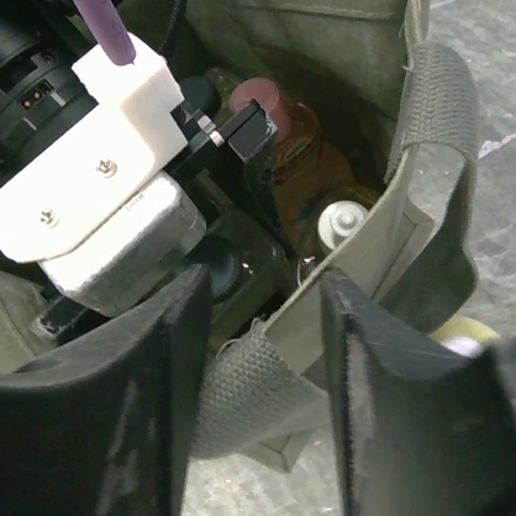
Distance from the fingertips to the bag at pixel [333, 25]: 140 millimetres.
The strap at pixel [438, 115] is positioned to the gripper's right.
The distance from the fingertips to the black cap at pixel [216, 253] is 107 millimetres.
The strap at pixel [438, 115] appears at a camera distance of 149 millimetres.
